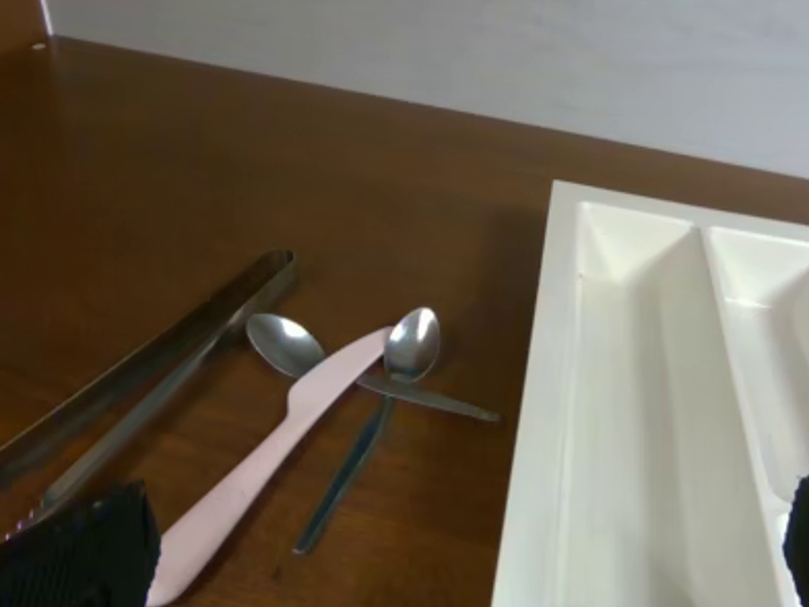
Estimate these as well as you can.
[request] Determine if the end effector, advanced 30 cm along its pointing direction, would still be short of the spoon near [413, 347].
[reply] no
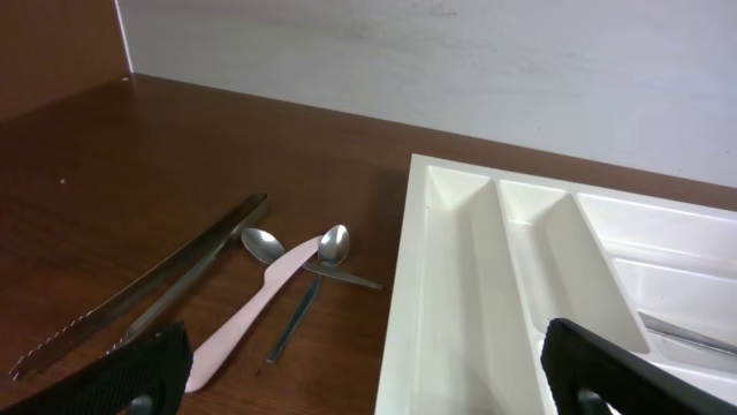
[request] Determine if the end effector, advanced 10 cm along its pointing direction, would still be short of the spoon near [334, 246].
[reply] yes
